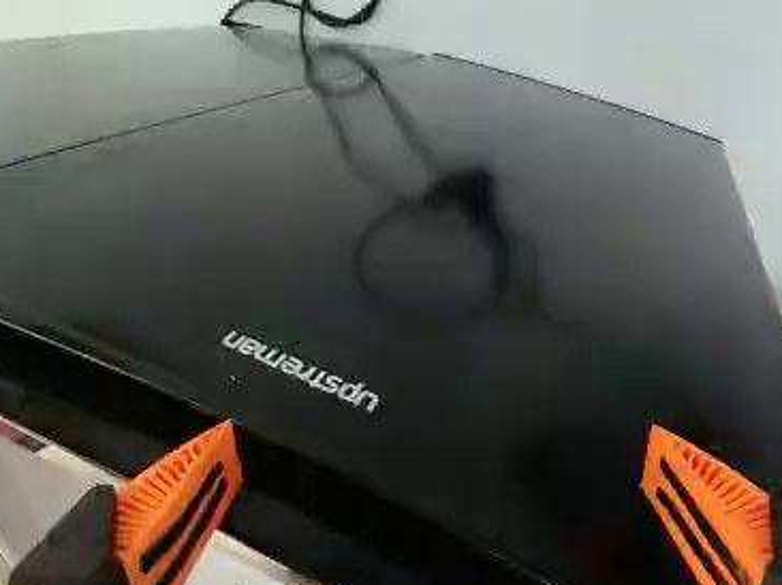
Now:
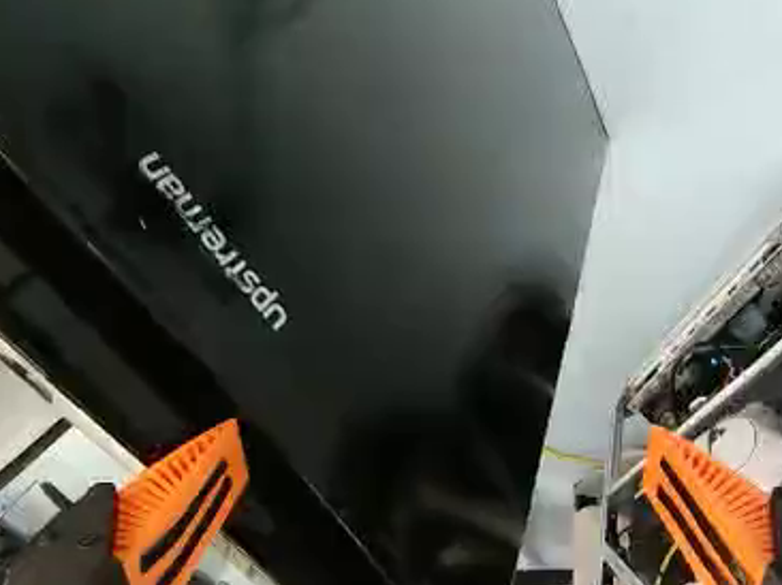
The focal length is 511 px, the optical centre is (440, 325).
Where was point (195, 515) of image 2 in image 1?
on the gripper
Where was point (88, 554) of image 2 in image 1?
on the gripper
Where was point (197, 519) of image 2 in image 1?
on the gripper
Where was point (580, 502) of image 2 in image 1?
out of view
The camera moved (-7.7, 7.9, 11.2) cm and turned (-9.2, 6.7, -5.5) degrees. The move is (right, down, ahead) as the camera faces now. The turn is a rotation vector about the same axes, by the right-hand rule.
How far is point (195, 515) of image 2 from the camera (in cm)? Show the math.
Match in image 1: it moves with the camera, so can't triangulate
Depth by eye ≈ 15.0 cm
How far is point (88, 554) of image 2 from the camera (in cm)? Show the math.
Match in image 1: it moves with the camera, so can't triangulate
Depth by eye ≈ 11.8 cm
